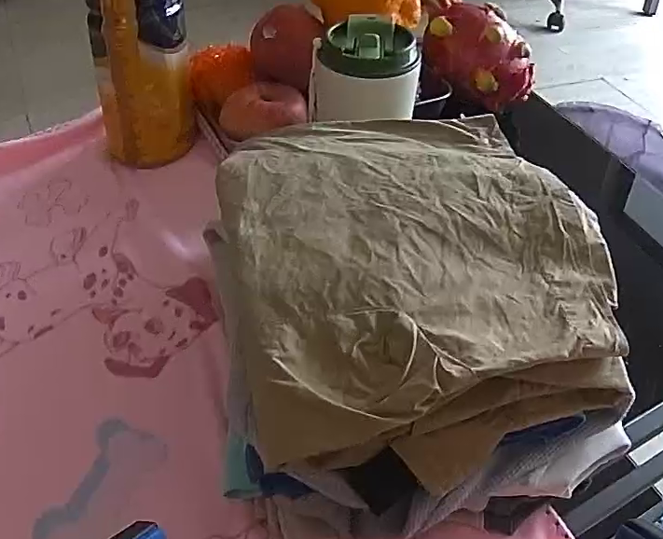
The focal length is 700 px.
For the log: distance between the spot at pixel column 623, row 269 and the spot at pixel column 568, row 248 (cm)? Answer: 21.7 centimeters.
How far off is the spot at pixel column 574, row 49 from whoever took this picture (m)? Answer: 1.686 meters.
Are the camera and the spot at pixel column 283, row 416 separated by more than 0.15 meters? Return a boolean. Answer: True
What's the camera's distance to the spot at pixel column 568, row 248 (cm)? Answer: 37.2 centimeters.
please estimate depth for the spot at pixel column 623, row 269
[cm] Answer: 55.5 centimeters.
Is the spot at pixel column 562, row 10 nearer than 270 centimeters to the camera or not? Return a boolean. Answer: True
